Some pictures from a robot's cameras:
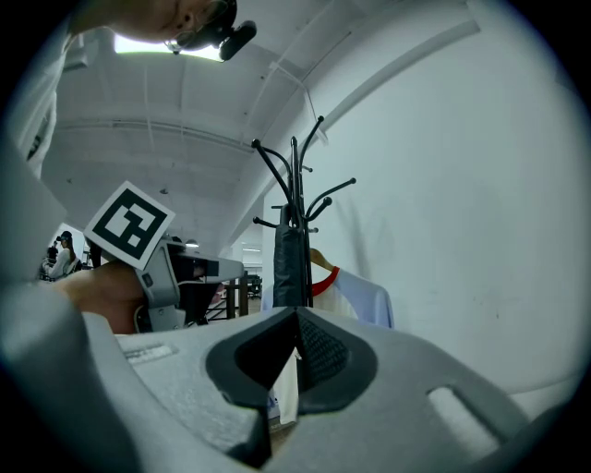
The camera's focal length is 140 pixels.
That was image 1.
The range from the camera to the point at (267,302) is 50.9 cm.
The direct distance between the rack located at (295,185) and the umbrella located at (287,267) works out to 27.3 cm.
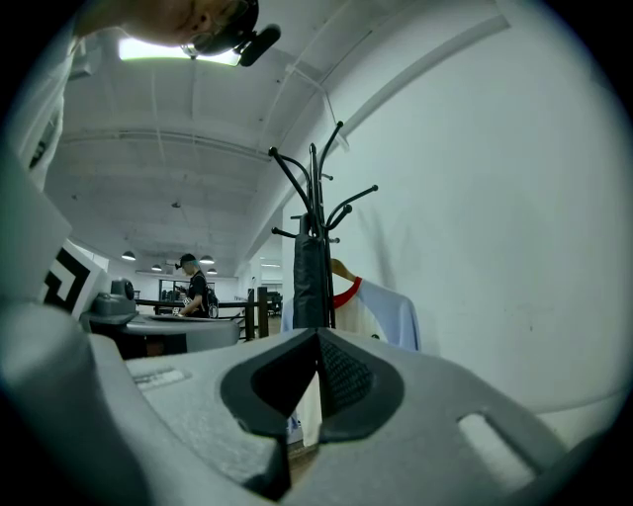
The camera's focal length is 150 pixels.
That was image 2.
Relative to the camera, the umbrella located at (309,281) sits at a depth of 33.0 cm.
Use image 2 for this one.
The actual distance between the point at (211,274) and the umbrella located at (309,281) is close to 652.4 cm.
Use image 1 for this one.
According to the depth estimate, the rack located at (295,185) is 44.6 cm from the camera.
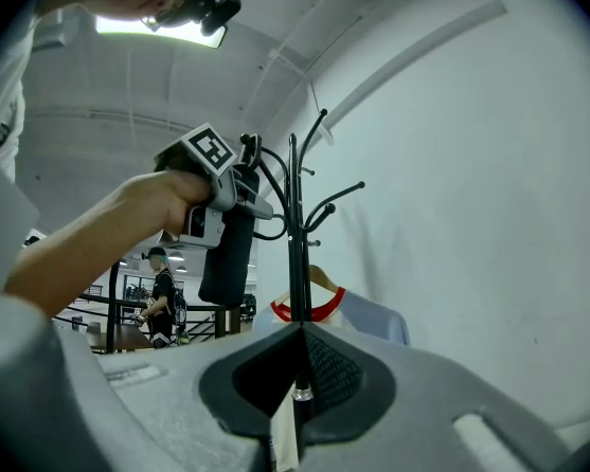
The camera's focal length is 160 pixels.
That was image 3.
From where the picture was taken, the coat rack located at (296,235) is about 39.5 cm away.
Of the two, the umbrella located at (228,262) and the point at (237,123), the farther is the point at (237,123).
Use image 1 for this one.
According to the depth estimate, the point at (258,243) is 539.7 cm from the camera.
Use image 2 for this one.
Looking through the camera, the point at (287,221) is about 161.1 cm away.
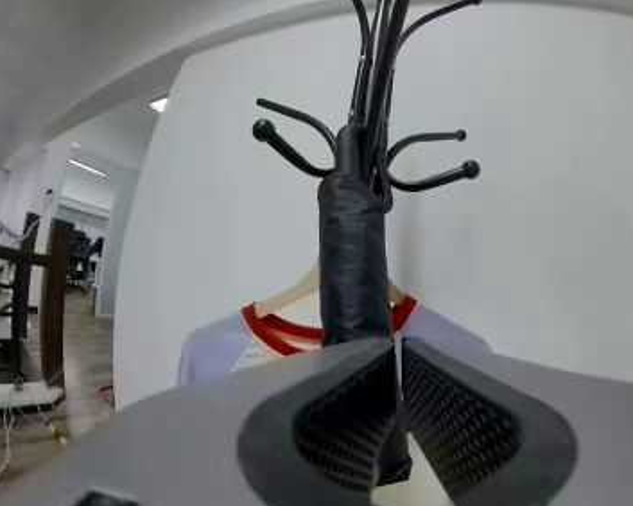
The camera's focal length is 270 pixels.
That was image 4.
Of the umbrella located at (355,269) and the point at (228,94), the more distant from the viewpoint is the point at (228,94).
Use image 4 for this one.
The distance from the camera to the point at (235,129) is 91.3 cm.
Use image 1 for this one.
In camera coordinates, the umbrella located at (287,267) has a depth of 31.7 cm.
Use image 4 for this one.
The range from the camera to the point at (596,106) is 38.0 cm.
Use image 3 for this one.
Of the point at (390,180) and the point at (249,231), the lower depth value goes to the point at (249,231).
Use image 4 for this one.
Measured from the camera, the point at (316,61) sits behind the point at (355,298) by 58.2 cm.
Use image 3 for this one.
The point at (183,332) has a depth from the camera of 132.8 cm.
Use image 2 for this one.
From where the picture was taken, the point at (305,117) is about 151.8 cm away.
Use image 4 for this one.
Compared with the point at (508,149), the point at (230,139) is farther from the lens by 41.9 cm.
